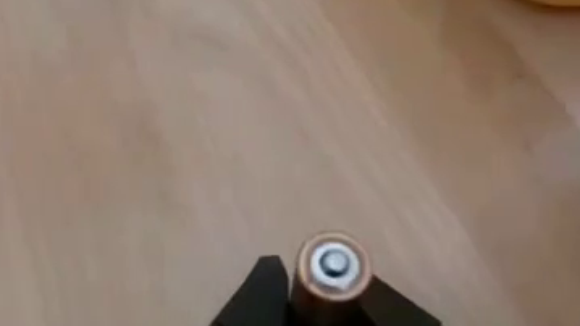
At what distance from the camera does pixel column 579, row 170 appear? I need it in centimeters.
About 13.3 centimeters from the camera.
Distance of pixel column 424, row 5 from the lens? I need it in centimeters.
The camera is 15.8 centimeters from pixel column 424, row 5.
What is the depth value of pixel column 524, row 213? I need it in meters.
Maybe 0.125 meters.
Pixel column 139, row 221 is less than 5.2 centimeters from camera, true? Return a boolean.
false
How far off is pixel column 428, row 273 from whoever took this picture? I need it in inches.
Approximately 4.5 inches.
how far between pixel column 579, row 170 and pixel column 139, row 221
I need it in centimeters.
Looks like 10.7 centimeters.
